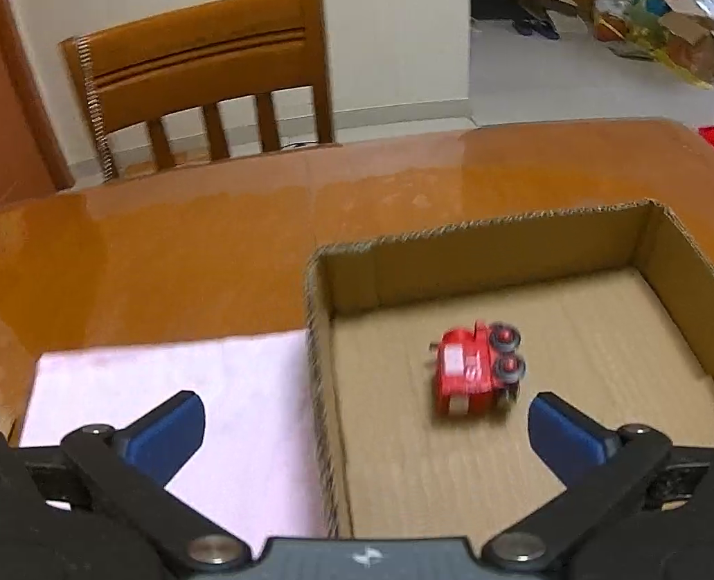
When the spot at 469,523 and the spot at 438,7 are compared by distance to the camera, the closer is the spot at 469,523.
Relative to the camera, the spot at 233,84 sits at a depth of 69 cm.
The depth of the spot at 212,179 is 51 cm.
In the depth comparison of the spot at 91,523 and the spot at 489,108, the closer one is the spot at 91,523.
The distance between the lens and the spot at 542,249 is 34 cm.
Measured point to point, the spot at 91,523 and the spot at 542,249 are 33 cm apart.
